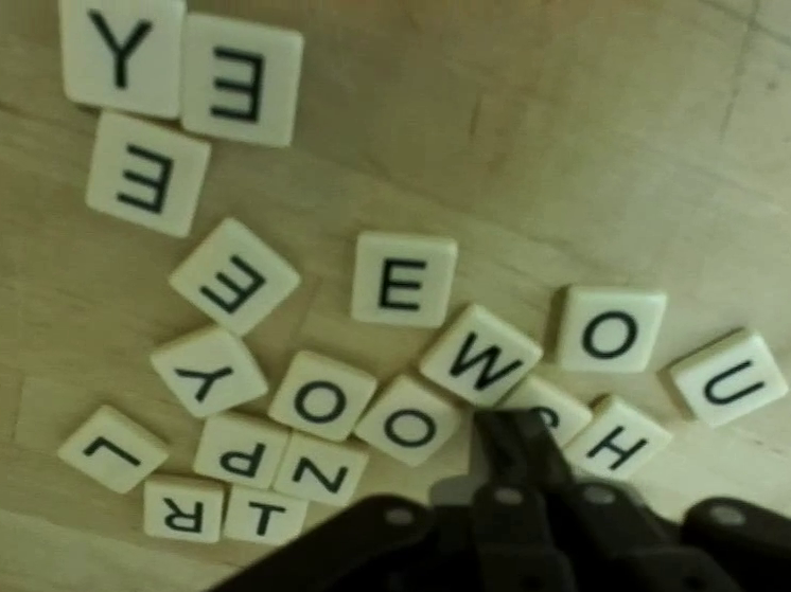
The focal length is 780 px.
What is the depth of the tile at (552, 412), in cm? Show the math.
Physical size ≈ 1.8 cm
Opposite edges: (515, 387), (580, 431)
Apparent size = √((580 - 515)² + (431 - 387)²) = 78 px
Depth = focal length × physical size / apparent size = 780 × 1.8 / 78 = 18.0 cm
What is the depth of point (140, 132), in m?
0.13
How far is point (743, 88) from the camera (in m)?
0.13
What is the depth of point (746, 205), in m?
0.14
